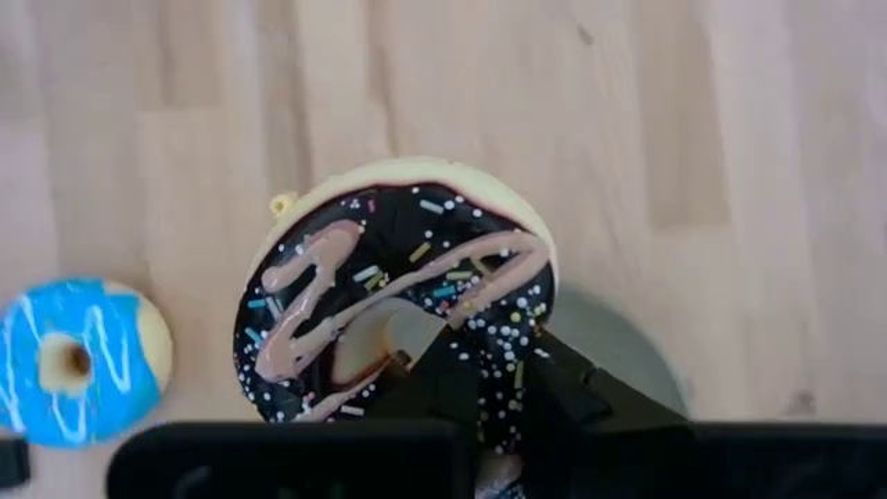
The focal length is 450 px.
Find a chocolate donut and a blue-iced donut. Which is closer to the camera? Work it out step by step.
Chocolate donut: at (410, 234), depth ~ 8.9 cm
Blue-iced donut: at (85, 334), depth ~ 20.9 cm
Comparison: 8.9 < 20.9
Answer: chocolate donut
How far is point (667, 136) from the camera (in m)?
0.25
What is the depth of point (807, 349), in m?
0.25
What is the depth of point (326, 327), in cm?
9.5
